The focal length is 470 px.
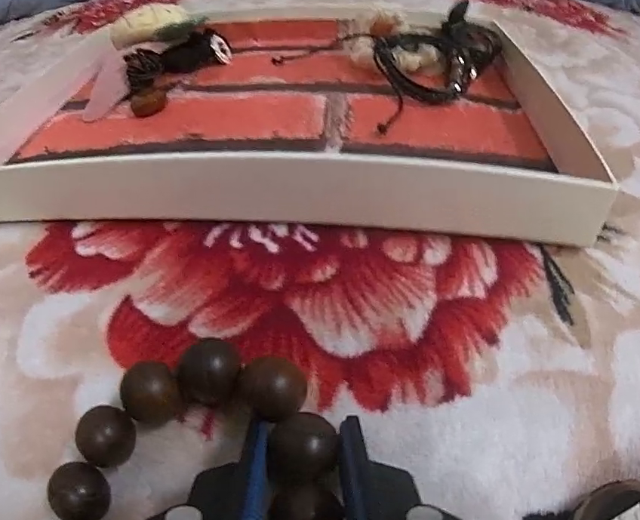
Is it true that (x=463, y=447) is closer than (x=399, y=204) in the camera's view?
Yes

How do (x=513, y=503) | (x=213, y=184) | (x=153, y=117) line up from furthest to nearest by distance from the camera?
(x=153, y=117)
(x=213, y=184)
(x=513, y=503)

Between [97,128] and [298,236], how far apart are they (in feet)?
0.545

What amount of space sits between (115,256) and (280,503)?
13.2 cm

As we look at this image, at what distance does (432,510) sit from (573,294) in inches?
5.06

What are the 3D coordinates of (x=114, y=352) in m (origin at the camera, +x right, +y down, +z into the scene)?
(-0.072, 0.031, 0.150)

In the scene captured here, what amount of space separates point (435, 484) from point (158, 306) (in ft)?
0.373

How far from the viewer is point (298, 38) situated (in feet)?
1.141

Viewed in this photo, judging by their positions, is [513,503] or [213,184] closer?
[513,503]

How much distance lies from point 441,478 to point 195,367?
7.7 centimetres

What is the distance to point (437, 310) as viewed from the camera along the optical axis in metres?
0.162

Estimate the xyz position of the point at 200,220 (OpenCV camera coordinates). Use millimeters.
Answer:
(-52, -18, 200)

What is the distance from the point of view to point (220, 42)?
324mm

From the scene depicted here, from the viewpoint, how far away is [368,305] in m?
0.164

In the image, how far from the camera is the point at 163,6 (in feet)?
1.013

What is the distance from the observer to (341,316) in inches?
6.31

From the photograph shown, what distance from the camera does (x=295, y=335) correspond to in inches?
6.08

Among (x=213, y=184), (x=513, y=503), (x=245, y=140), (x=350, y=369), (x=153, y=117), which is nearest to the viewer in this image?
(x=513, y=503)

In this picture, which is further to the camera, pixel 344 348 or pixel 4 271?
pixel 4 271

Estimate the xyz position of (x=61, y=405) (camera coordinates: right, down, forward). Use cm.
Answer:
(-8.7, 4.7, 13.4)

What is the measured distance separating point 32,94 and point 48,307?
0.618 feet

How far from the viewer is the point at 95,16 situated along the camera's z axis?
51.6cm

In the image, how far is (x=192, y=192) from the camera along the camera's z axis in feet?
0.593
